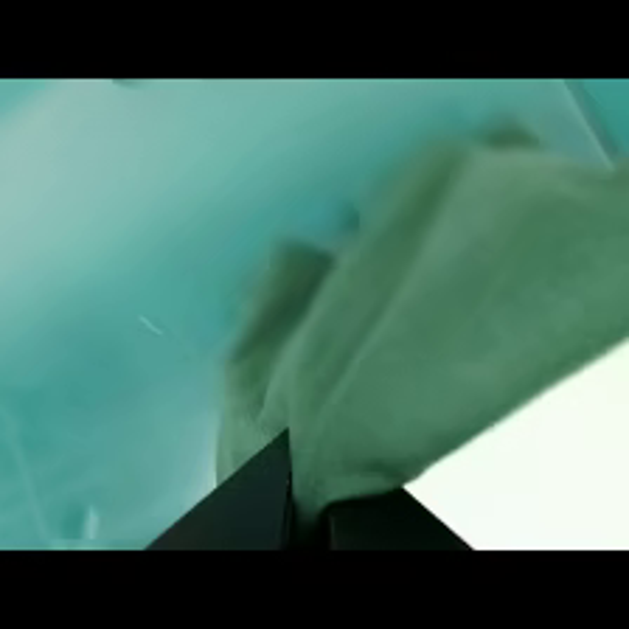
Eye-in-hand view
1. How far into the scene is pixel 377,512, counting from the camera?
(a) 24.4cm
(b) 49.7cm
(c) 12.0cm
c
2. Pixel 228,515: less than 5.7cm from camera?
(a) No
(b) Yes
a
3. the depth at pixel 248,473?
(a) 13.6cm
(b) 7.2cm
a
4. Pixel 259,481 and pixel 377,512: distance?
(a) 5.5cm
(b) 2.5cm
b
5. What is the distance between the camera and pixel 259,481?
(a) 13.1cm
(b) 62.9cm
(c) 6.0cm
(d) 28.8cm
a
